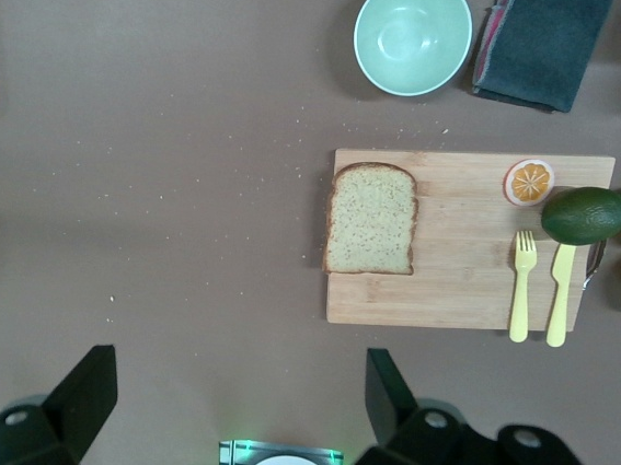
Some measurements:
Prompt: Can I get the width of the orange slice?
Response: Around 5.7 cm.

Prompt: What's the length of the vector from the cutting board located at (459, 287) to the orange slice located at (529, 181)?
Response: Around 15.8 cm.

